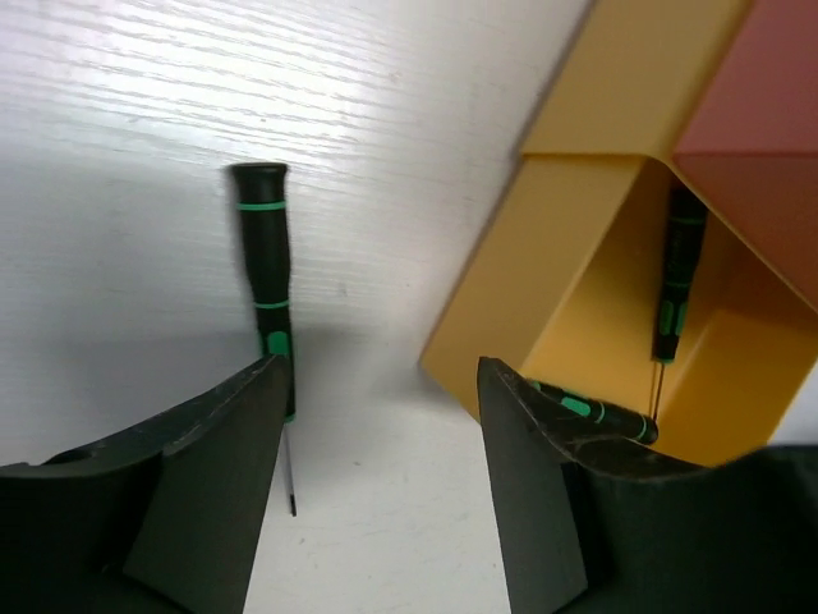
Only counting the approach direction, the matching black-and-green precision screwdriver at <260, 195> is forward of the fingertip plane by 5.1 cm.
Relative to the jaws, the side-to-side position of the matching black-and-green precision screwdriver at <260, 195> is 4.0 cm left.
